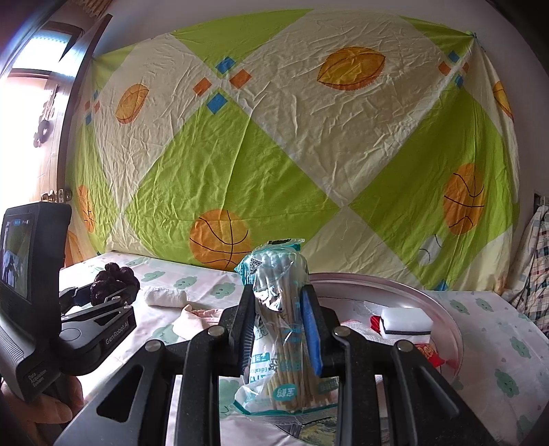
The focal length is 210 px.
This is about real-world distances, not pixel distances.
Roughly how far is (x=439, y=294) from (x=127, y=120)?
89.6 centimetres

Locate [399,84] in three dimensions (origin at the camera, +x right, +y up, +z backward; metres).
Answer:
(0.248, 0.305, -0.288)

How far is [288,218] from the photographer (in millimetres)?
401

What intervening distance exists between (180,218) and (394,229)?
45.9 cm

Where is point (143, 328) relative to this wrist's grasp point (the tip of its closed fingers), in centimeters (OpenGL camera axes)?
(-20.1, -10.1, -11.9)

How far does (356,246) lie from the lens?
0.41 meters

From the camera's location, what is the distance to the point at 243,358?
7.3 cm

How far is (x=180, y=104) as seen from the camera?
0.37m

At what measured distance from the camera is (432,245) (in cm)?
36.4

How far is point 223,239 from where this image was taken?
435 mm

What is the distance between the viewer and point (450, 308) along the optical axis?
300 millimetres

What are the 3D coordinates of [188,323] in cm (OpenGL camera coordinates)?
(-11.4, -11.3, -23.9)

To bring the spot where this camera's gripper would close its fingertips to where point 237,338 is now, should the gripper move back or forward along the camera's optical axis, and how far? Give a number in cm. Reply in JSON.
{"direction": "back", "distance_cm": 5.3}

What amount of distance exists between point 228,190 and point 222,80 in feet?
0.82

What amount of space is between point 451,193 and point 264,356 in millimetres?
470

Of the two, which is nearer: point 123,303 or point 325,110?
point 123,303

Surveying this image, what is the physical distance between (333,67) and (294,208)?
304 mm

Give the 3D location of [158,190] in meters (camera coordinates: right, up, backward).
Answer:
(-0.280, 0.107, -0.432)

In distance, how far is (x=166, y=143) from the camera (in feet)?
1.31

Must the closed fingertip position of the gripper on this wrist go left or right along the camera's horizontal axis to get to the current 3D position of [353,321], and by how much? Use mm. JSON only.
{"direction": "right", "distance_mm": 100}

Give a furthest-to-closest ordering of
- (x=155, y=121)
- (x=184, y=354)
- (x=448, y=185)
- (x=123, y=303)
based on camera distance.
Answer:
(x=155, y=121), (x=448, y=185), (x=123, y=303), (x=184, y=354)

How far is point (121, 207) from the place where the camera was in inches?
18.40

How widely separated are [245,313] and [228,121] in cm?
38.8

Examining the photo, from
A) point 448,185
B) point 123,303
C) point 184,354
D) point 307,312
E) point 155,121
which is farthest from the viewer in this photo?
point 155,121

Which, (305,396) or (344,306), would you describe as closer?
(305,396)

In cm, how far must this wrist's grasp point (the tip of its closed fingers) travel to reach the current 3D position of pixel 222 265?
36.4

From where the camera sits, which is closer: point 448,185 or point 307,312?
point 307,312
